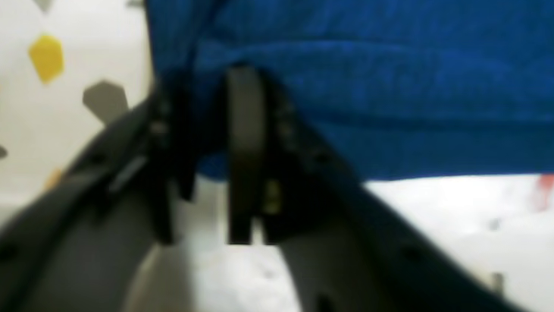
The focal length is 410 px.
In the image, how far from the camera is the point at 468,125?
0.157 meters

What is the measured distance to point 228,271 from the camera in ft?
0.451

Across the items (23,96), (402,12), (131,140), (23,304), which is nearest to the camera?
(23,304)

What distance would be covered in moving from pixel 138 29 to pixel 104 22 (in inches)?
0.43

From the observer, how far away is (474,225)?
0.159 meters

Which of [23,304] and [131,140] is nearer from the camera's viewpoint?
[23,304]

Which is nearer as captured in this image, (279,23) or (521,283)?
(279,23)

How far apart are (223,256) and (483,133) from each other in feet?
0.331

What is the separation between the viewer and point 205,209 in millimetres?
136

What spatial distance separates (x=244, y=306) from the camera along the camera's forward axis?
0.136 m

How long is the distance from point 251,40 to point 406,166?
7.0 centimetres

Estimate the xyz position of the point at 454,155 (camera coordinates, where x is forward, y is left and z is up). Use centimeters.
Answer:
(15.7, -6.1, 0.1)

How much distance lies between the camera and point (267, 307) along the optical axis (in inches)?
5.41

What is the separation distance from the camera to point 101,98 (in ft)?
0.417

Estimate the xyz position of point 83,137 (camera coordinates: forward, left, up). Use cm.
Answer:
(12.7, 6.3, 0.6)

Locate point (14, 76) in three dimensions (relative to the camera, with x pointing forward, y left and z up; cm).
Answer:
(12.0, 8.5, 2.5)

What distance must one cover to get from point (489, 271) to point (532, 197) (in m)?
0.031

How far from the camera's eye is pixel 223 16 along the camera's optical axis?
4.83 inches

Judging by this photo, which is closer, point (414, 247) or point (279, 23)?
point (414, 247)

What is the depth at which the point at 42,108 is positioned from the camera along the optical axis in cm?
12.3

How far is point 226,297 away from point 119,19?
0.097m

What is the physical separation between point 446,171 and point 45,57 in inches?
5.62

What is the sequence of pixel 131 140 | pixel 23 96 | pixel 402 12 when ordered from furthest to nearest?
pixel 402 12 → pixel 23 96 → pixel 131 140
